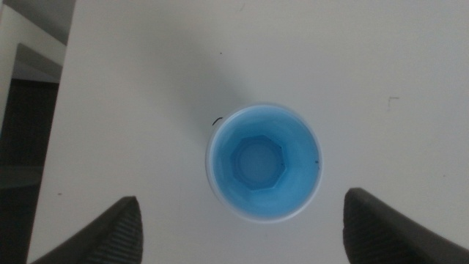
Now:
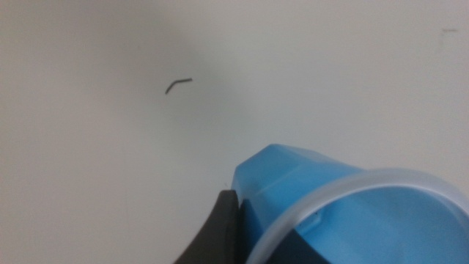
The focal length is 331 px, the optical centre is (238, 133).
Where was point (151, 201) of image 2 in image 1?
[200, 201]
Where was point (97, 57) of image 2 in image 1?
[178, 106]
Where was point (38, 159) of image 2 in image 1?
[133, 166]
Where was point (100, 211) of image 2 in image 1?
[166, 205]
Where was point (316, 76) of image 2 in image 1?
[317, 128]
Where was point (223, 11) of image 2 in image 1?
[258, 83]
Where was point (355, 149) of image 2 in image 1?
[343, 180]
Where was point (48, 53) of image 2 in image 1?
[150, 101]
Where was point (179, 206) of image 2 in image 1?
[218, 207]
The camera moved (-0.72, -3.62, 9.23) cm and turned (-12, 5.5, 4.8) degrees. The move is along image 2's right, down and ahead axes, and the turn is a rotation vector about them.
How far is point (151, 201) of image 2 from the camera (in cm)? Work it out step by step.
Same point in image 1: (200, 201)
Lens distortion: small
Corrected for the turn = (200, 201) rotated by (12, -5.5, -4.8) degrees = (171, 135)
Shift in y = 135 − 201 = -66 px
Pixels from centre = 135 − 133 = 2 px
Depth = (focal length × move down − pixels from centre × move ahead) / shift = (331 × (-3.62) − 2 × 9.23) / (-66) = (-1198.22 − 18.46) / (-66) = -1216.68 / (-66) = 18.4 cm
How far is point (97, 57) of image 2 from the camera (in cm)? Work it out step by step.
Same point in image 1: (178, 106)
Lens distortion: small
Corrected for the turn = (178, 106) rotated by (12, -5.5, -4.8) degrees = (136, 39)
Shift in x = 136 − 97 = 39 px
Pixels from centre = 136 − 238 = -102 px
Depth = (focal length × move right − pixels from centre × move ahead) / shift = (331 × (-0.72) − (-102) × 9.23) / 39 = (-238.32 − (-941.46)) / 39 = 703.14 / 39 = 18.0 cm
